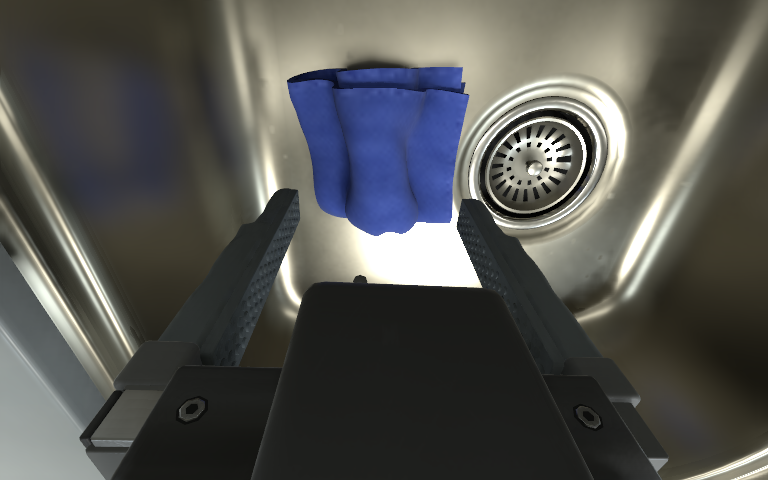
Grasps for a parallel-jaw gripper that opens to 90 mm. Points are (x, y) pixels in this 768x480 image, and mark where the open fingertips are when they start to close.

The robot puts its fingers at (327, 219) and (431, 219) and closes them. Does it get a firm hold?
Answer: No

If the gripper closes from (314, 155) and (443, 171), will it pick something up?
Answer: Yes

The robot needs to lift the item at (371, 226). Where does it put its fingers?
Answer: [[330, 92], [476, 91]]

